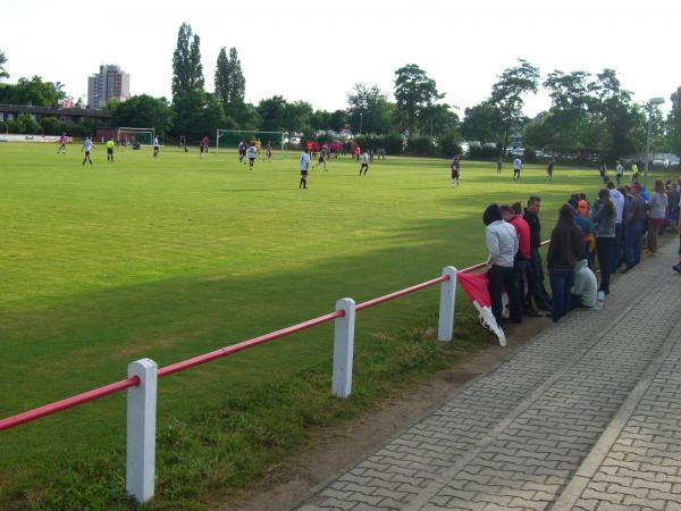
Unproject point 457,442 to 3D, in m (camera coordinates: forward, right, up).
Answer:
(6.19, 0.94, -1.50)

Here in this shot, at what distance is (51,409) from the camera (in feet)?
13.6

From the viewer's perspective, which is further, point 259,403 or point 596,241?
point 596,241

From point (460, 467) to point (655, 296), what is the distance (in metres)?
8.55

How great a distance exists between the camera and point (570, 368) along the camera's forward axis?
8492mm

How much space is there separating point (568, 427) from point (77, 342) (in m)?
5.22

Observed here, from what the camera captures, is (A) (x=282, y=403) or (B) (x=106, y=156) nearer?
(A) (x=282, y=403)

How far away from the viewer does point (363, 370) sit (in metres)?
7.92

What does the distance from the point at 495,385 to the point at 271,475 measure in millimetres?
3156

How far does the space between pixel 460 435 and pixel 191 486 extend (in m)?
2.34

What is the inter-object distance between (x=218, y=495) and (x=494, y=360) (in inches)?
182

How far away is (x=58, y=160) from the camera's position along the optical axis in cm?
4734

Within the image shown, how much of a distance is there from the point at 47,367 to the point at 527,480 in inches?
187

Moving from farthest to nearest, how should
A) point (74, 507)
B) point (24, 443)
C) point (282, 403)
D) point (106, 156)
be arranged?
1. point (106, 156)
2. point (282, 403)
3. point (24, 443)
4. point (74, 507)

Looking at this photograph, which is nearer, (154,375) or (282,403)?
(154,375)

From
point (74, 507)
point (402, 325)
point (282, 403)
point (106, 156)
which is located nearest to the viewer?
point (74, 507)

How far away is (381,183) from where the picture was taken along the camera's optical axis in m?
39.0

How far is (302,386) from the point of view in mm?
7289

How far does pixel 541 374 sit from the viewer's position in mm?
8281

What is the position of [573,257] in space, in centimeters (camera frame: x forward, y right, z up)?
(1086, 329, -2)

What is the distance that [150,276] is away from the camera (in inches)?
481

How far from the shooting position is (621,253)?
16.2 meters

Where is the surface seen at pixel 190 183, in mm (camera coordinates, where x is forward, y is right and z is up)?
(32719, -6389, 3062)
